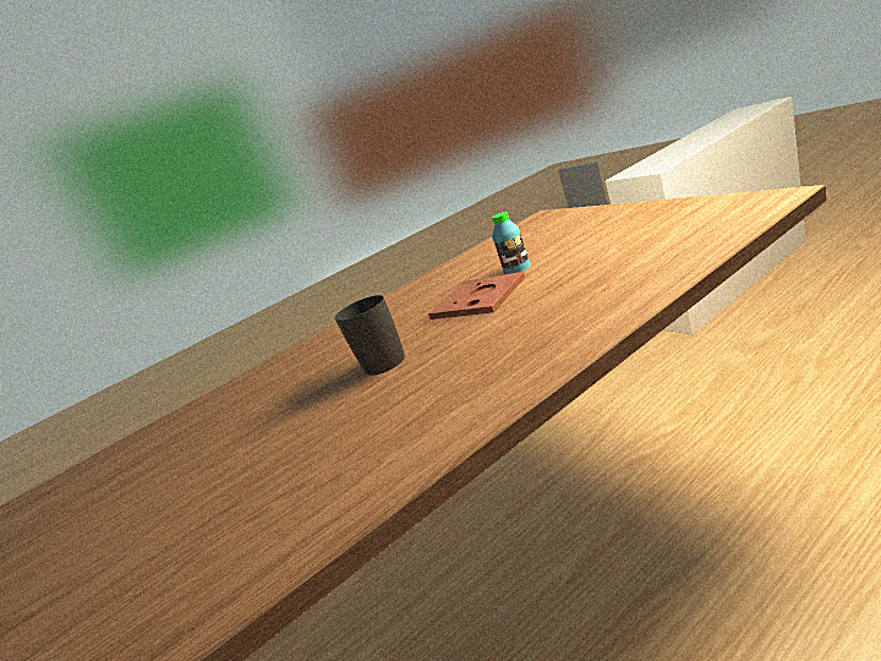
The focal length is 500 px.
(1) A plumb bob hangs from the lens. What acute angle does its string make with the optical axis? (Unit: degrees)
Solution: approx. 69°
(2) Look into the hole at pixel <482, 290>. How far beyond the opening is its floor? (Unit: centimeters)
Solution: approx. 0.7 cm
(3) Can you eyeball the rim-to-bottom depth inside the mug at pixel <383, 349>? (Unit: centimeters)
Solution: approx. 10.0 cm
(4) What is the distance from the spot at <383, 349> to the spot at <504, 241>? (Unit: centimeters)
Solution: approx. 34.8 cm
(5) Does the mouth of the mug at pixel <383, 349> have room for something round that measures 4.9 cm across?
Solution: yes
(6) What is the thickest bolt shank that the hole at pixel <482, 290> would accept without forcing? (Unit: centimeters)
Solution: approx. 5.3 cm
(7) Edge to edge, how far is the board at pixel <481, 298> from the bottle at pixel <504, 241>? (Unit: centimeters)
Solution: approx. 2.7 cm
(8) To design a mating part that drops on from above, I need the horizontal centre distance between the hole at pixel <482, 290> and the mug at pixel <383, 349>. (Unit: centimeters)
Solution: approx. 23.9 cm
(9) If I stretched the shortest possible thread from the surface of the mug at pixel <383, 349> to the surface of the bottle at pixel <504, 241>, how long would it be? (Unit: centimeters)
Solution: approx. 29.0 cm
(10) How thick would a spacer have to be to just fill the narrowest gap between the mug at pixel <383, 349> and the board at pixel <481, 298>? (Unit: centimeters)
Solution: approx. 11.3 cm
